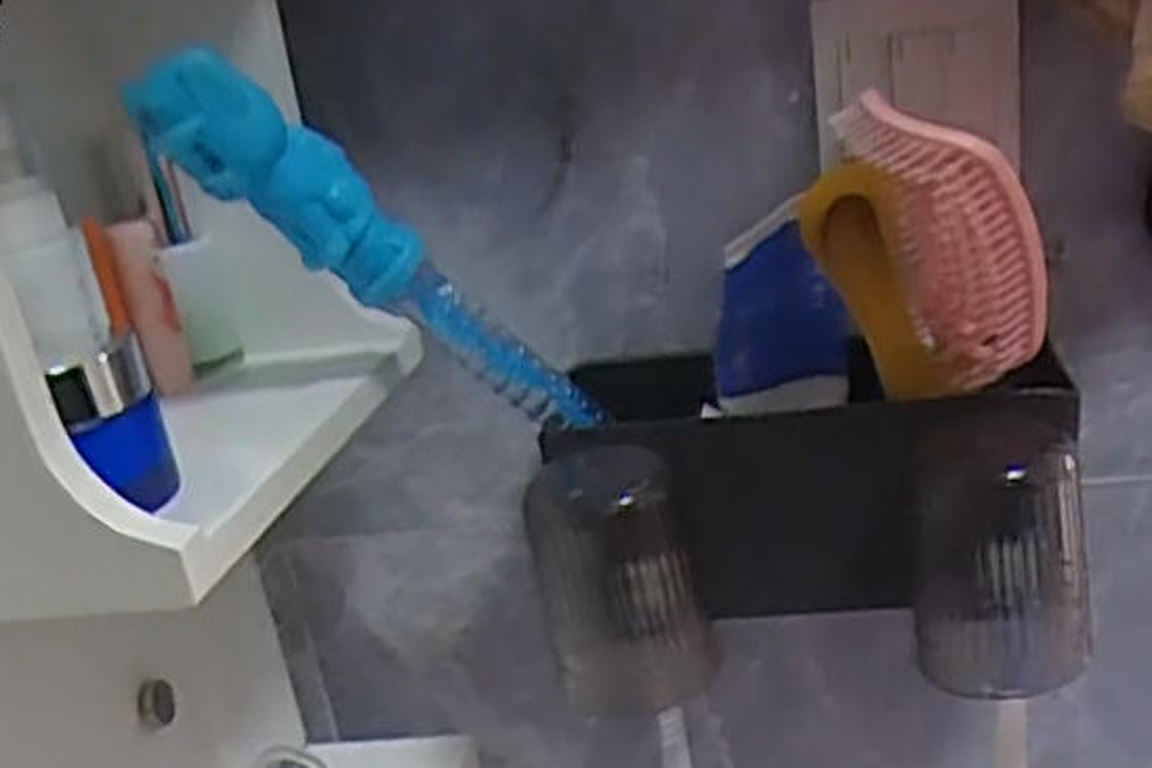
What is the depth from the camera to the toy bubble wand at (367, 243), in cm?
46.5
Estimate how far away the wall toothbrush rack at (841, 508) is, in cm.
53.2
